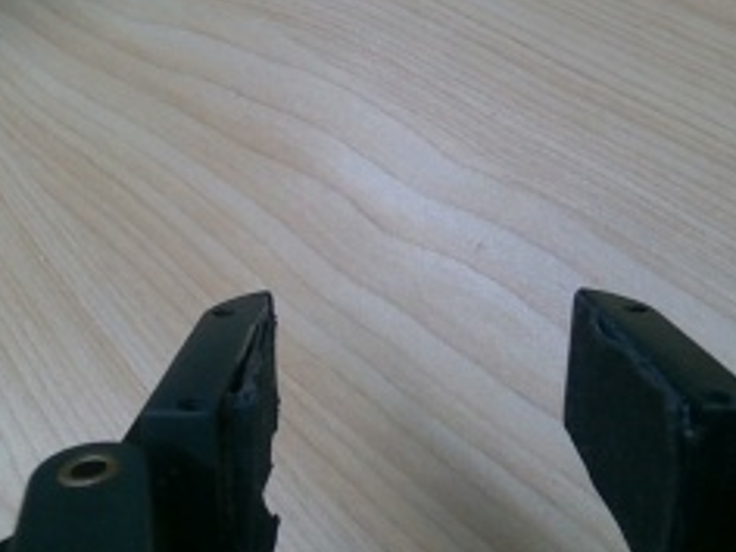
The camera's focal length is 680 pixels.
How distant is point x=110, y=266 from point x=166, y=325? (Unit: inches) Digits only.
1.1
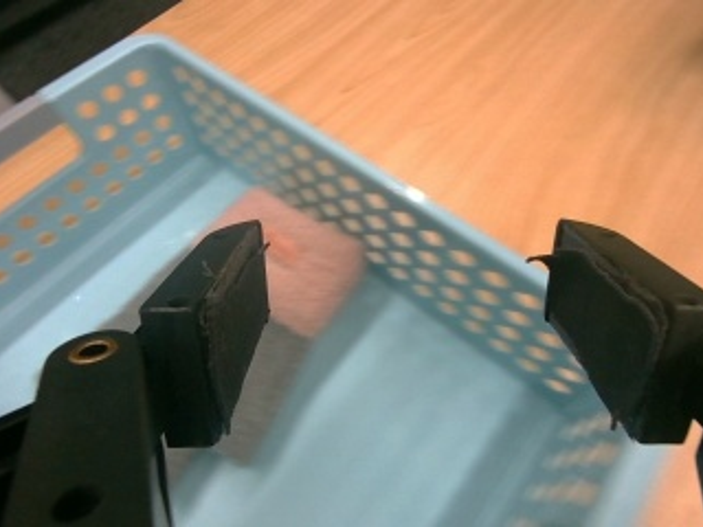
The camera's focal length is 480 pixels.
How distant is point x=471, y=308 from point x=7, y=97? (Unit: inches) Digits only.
59.7
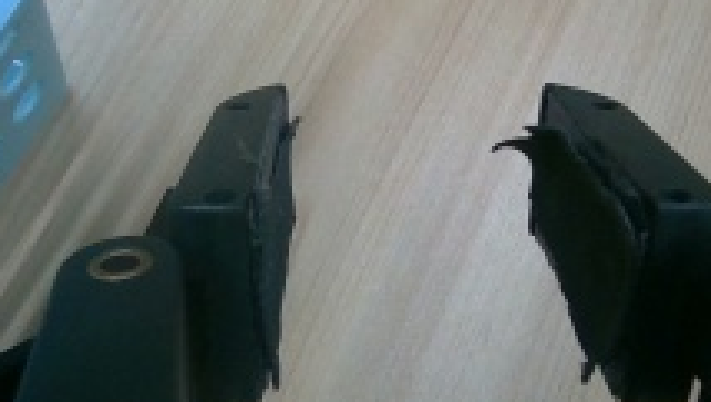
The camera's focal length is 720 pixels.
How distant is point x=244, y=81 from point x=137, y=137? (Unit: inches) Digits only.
1.2
